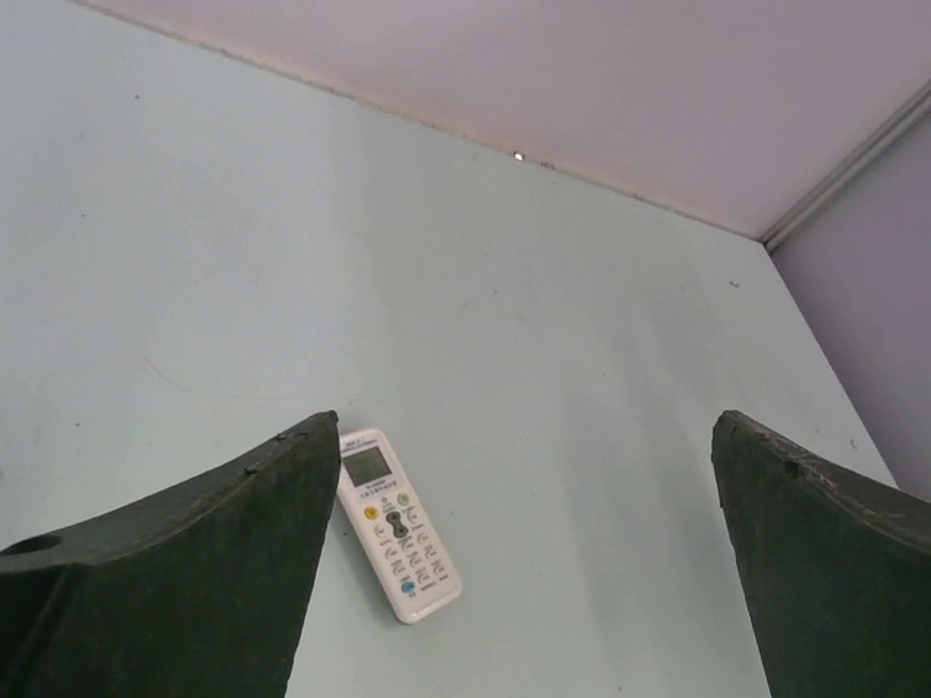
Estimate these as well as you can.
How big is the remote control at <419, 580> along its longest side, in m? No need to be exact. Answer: It's about 0.13m long.
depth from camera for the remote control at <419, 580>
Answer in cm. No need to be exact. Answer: I'd estimate 40cm.
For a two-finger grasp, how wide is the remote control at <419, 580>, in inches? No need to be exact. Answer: 2in, roughly.
